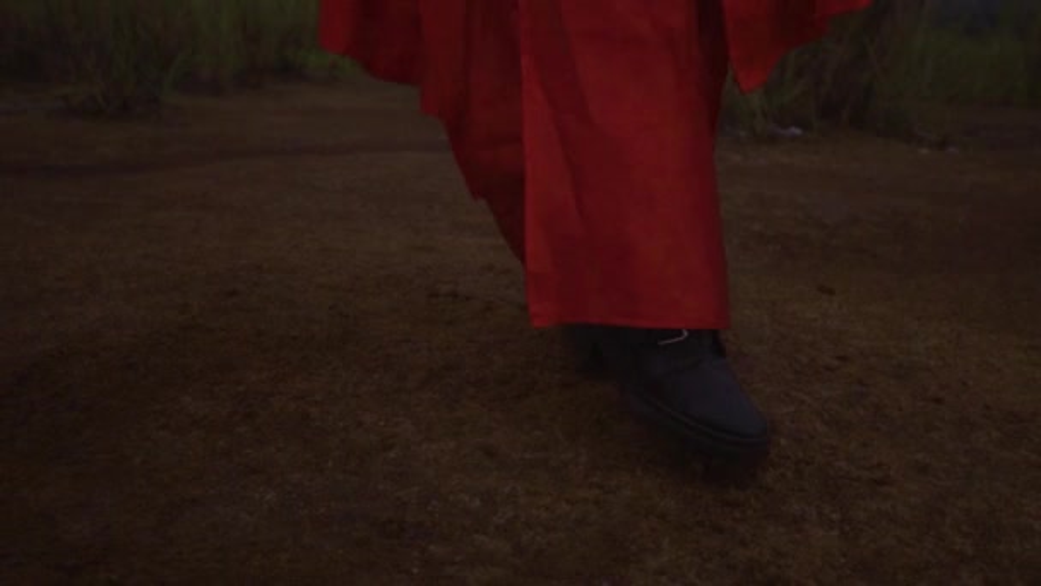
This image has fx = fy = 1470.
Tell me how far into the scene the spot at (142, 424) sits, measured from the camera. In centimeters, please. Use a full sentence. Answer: The estimated depth of the spot at (142, 424) from the camera is 176.2cm.
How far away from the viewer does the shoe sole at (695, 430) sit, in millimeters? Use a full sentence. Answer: Looking through the camera, the shoe sole at (695, 430) is about 1639mm away.
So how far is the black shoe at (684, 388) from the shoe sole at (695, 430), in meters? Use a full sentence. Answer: Between the black shoe at (684, 388) and the shoe sole at (695, 430), the distance is 0.054m.
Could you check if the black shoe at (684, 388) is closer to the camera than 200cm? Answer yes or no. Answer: yes
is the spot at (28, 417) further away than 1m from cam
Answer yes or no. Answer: yes
